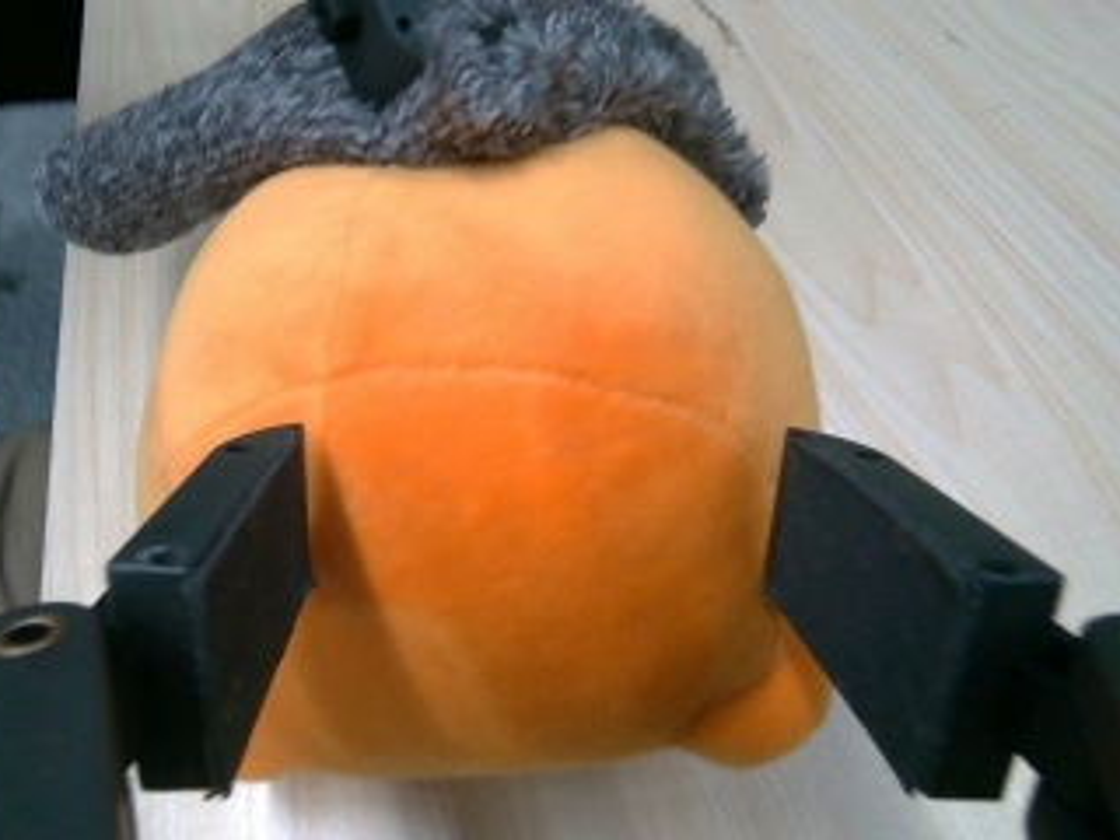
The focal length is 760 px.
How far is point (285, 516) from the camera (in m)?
0.087
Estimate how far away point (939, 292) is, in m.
0.225
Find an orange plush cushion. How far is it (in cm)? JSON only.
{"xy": [512, 323], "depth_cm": 9.5}
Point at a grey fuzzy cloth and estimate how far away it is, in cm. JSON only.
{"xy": [544, 68], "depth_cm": 12.4}
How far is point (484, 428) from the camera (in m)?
0.093
